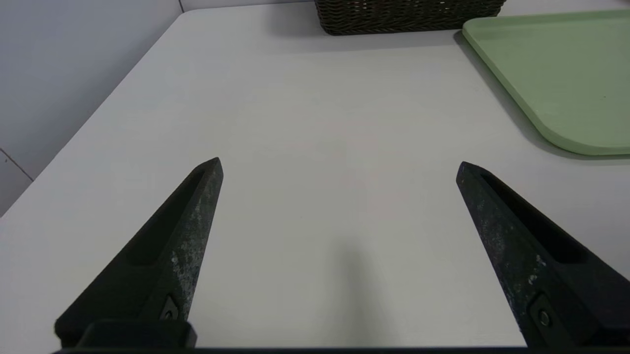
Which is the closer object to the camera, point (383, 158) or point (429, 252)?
point (429, 252)

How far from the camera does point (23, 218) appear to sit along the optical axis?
23.2 centimetres

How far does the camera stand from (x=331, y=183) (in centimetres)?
23.6

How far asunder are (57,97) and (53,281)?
0.740 ft

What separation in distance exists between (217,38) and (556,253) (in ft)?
1.577

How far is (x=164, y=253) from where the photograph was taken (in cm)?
7.6

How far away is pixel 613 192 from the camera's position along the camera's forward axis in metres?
0.213

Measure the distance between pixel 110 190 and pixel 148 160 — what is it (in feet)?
0.125

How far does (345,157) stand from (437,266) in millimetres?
110

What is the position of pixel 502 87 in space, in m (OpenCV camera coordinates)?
(0.187, -0.092, 0.314)

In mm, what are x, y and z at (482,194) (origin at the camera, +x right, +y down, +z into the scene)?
(56, 5, 105)

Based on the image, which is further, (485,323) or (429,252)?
(429,252)

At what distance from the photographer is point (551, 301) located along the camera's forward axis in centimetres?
7.4

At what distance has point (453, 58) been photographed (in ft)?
1.195

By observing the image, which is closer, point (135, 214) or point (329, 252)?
point (329, 252)

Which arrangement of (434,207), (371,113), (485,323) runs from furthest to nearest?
(371,113)
(434,207)
(485,323)

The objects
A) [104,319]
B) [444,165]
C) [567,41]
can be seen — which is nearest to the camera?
[104,319]

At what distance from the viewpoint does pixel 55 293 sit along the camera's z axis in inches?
7.34

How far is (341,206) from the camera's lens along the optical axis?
0.220 meters

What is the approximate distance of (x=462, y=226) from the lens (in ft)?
0.662

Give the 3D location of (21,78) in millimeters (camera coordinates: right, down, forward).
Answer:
(-271, -93, 291)

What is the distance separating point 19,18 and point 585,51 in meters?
0.580

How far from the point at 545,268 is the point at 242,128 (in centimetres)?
25.9
